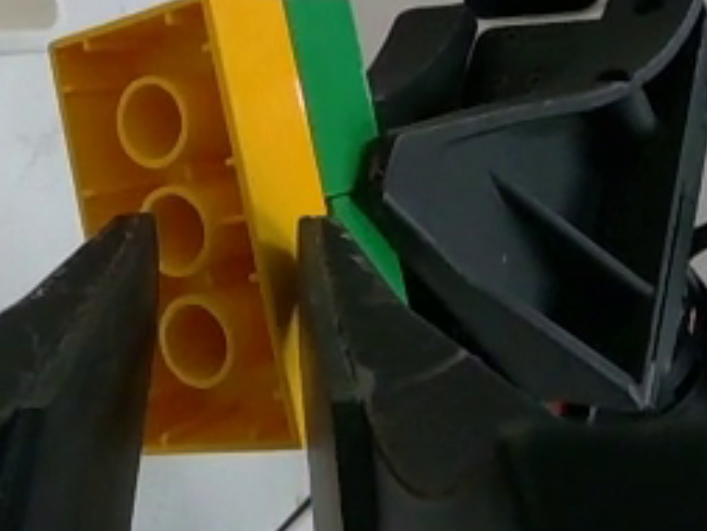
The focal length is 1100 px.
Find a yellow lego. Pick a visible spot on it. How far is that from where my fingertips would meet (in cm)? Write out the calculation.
Where the fingertips would meet: at (239, 238), depth ≈ 14.9 cm
Yellow lego: at (180, 96), depth ≈ 15.6 cm
Ahead = object depth − fingertip depth = 15.6 − 14.9 = 0.7 cm
Right of the fingertips ≈ -0.9 cm
Down from the fingertips ≈ -1.9 cm
Straight-line distance = √(ahead² + right² + down²) = √(0.7² + (-0.9)² + (-1.9)²) = 2.2 cm
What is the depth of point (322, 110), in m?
0.17
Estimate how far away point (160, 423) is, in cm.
16.2
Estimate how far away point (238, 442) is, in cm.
15.5
